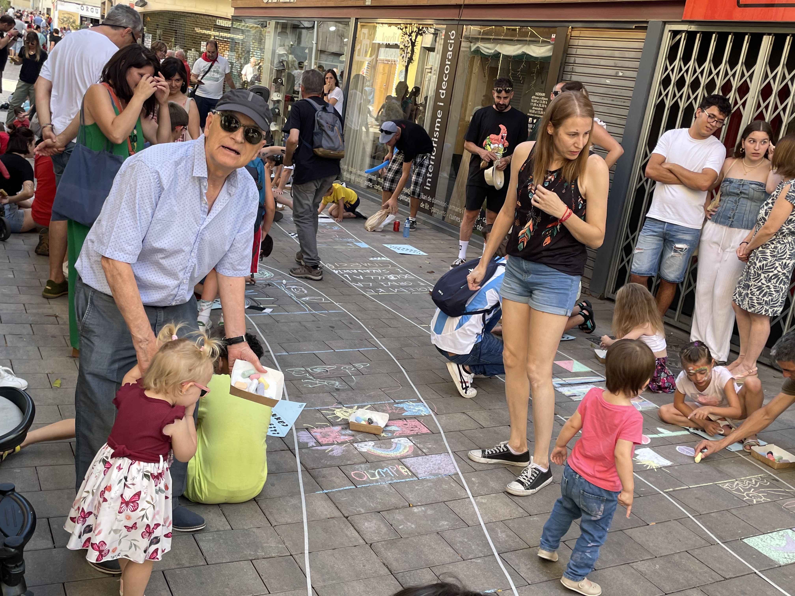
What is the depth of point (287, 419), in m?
4.43
